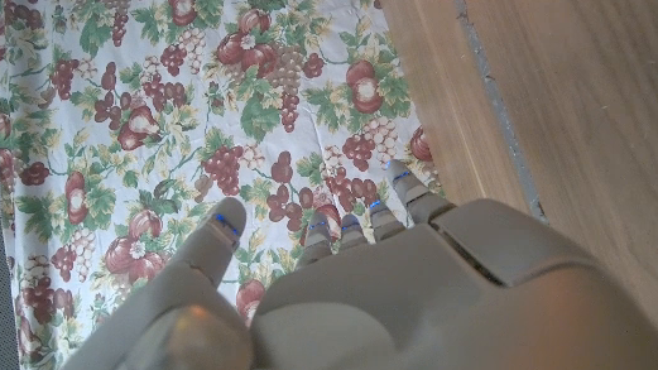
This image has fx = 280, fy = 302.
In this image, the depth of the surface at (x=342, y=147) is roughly 51 centimeters.
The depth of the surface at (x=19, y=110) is 61 centimeters.
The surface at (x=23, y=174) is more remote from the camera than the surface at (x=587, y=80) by 44 centimeters.
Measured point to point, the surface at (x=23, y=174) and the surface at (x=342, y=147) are 64 centimeters apart.
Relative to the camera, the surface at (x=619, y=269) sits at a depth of 16 centimeters.
